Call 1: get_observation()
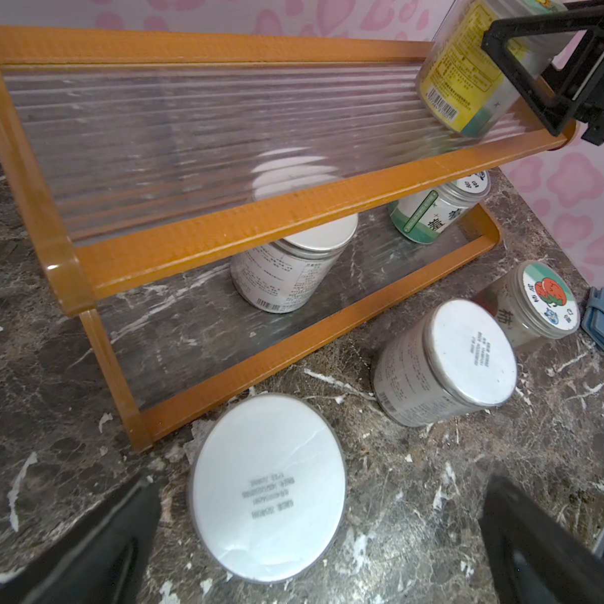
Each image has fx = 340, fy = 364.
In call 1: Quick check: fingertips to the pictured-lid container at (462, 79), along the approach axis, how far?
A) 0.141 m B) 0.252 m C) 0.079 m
B
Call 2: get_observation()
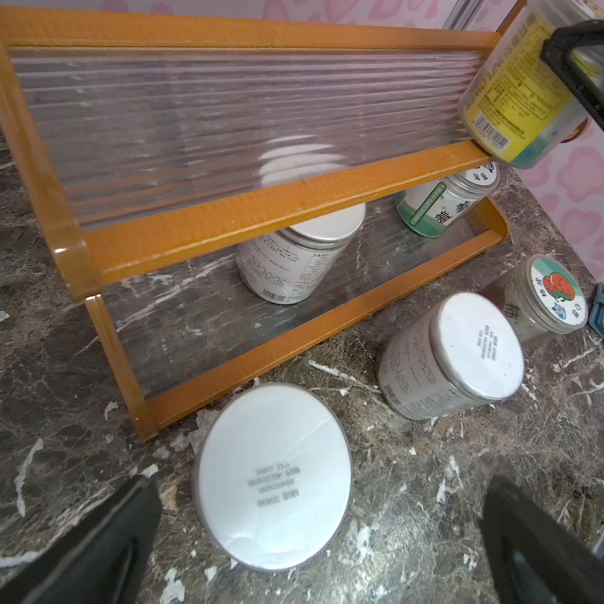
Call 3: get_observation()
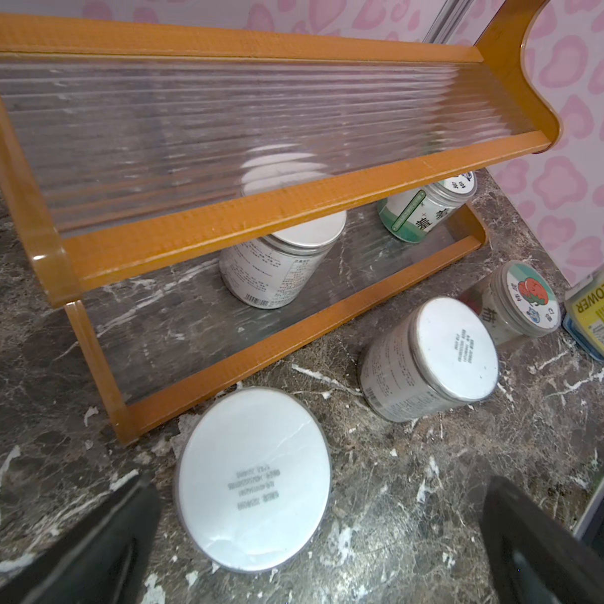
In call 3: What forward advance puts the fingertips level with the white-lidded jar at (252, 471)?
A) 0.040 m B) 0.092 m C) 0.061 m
C
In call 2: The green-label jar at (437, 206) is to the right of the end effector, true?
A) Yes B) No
A
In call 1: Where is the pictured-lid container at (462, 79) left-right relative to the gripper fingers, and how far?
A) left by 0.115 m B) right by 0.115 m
B
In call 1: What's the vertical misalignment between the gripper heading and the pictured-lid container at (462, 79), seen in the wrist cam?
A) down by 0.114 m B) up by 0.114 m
B
